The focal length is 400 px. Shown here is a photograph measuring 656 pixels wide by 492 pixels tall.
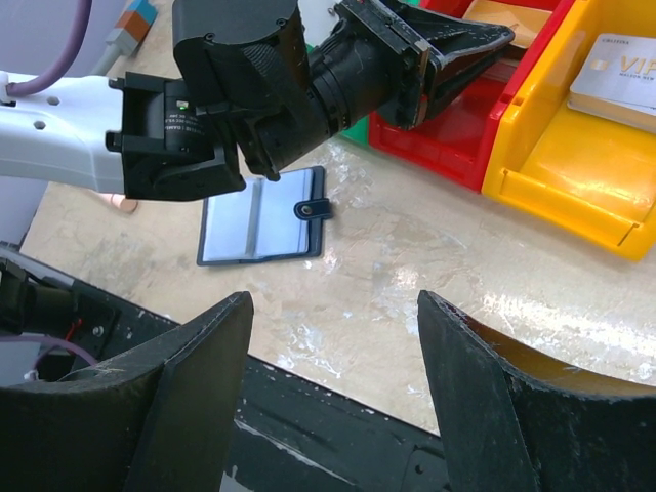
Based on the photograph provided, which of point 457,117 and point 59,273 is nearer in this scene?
point 457,117

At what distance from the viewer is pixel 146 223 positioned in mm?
558

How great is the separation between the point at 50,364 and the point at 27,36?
56.5 centimetres

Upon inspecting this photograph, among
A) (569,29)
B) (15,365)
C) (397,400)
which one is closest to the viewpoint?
(569,29)

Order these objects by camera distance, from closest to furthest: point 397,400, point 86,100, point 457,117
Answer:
point 86,100
point 397,400
point 457,117

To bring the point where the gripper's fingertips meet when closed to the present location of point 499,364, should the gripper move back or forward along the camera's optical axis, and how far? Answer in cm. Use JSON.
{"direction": "back", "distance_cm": 7.0}

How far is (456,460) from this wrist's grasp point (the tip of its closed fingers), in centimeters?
6.7

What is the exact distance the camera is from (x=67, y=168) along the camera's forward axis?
24.1 cm

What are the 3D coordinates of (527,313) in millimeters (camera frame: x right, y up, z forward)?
(152, -48, 318)

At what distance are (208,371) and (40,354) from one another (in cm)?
63.8

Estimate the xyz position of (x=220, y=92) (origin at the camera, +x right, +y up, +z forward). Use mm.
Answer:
(-65, 90, 226)

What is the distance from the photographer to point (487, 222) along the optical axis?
35.1 centimetres

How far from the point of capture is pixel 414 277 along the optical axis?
367mm

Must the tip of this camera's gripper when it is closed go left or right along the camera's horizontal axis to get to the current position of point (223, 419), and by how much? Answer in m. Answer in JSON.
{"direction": "left", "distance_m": 0.031}

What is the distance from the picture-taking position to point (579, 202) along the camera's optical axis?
0.28 m

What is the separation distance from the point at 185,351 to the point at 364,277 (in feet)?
1.00

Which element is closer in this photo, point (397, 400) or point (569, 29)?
point (569, 29)

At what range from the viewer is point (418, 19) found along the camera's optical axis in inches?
11.45

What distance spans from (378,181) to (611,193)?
0.20 metres

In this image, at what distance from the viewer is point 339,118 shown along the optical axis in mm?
280

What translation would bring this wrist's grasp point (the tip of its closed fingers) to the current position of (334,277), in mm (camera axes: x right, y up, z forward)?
(0, -7, 255)

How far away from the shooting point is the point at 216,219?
47.5 cm

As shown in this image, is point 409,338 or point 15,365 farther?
point 15,365

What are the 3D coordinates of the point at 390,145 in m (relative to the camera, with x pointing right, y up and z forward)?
(0.050, 0.099, 0.373)

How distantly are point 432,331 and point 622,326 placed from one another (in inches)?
9.48

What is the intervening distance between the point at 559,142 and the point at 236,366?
0.33m

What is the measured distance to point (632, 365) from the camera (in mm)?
279
